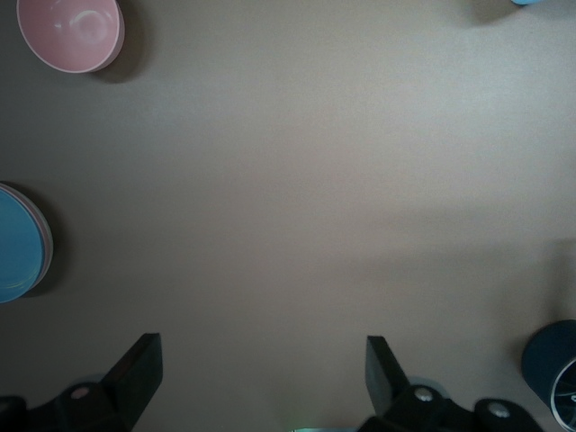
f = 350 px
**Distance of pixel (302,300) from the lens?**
59.5 centimeters

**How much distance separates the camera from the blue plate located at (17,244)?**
57.0 centimeters

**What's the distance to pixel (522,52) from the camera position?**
50.3 centimeters

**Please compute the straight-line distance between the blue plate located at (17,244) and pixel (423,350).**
71.3 centimeters

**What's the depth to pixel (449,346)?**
60.9 centimeters

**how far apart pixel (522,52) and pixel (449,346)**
48.4 centimeters

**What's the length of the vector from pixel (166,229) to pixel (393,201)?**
37.0 centimeters

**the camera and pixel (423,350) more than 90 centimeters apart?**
nope

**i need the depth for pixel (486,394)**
62.9 centimeters

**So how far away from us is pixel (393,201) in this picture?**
55.4 centimeters

